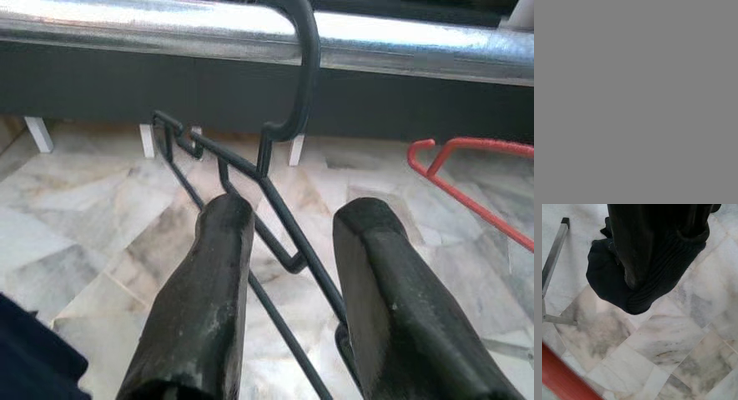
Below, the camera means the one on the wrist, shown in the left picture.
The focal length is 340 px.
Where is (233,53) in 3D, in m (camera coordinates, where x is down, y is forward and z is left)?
(-0.061, 0.136, 0.014)

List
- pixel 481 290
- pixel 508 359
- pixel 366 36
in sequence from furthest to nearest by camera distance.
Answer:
1. pixel 481 290
2. pixel 508 359
3. pixel 366 36

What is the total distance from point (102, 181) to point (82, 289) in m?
0.439

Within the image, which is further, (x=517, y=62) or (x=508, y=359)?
(x=508, y=359)

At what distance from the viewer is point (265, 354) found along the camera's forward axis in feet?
2.726

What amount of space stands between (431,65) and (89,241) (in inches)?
42.33

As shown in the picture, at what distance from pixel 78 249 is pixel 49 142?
527mm

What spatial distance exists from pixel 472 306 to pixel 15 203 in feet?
4.832

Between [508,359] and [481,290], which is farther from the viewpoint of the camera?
[481,290]

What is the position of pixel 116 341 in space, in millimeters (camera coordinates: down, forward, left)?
(341, 816, 368)

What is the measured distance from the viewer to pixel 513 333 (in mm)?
949

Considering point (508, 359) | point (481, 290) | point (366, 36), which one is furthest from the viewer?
point (481, 290)

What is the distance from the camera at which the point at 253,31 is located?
0.418 ft

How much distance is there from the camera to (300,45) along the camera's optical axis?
127 millimetres

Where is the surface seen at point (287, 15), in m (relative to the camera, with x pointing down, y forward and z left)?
(-0.072, 0.126, -0.008)

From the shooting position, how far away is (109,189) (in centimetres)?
117.4

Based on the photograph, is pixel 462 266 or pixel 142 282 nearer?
pixel 142 282

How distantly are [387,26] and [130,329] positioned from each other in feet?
2.955

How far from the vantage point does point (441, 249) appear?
3.754 ft

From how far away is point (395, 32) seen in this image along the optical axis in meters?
0.130

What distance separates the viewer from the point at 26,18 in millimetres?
123

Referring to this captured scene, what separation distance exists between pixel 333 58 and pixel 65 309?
0.959 m

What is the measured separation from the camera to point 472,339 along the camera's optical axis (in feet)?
0.202
